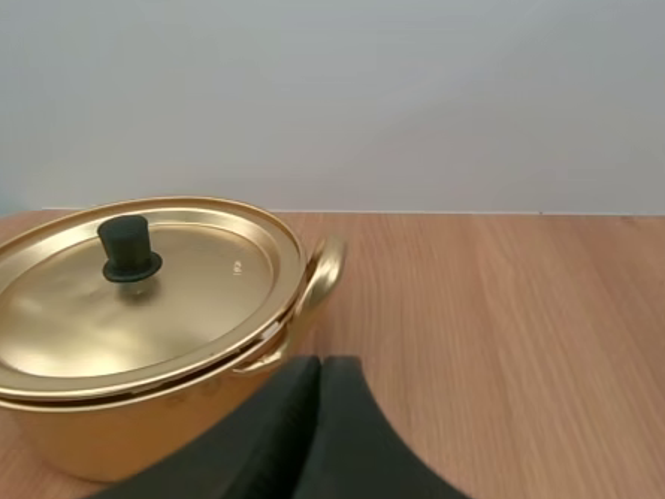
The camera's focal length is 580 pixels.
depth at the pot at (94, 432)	247 millimeters
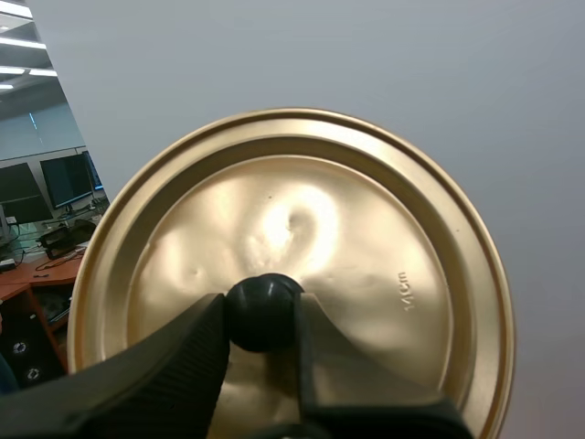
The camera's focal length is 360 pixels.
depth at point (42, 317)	1920 millimeters
